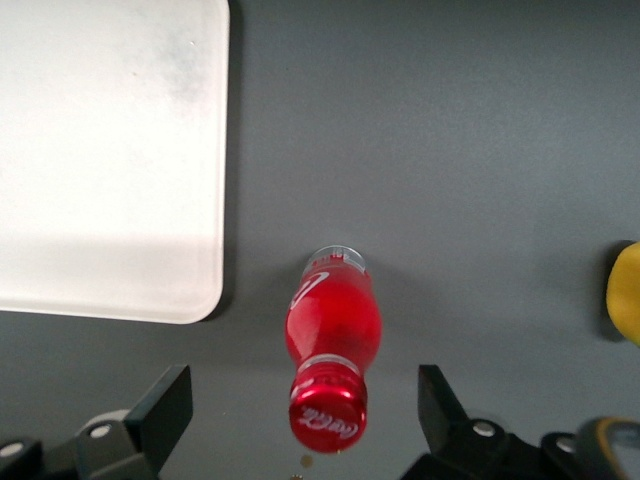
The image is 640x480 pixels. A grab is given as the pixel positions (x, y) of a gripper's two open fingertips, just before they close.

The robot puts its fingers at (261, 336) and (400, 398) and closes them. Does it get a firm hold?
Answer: Yes

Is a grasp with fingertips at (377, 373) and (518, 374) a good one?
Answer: No

